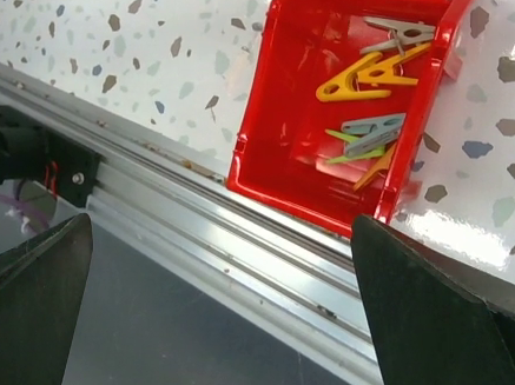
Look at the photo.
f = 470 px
**Question:** Tell me how much farther the gripper must advance to line up with the yellow clip @ (382, 74). Report lengths in m. Just the number.
**Answer:** 0.197

**Question:** To center the gripper on the yellow clip @ (382, 74), go left or right?
**Answer:** right

**Question:** Does the end effector need a leftward or rightward shift to align with the red tray @ (316, 33)?
**Answer:** right

**Question:** Approach-axis distance from fingertips to the red tray @ (316, 33), please. Report lengths in m. Just the number.
**Answer:** 0.236

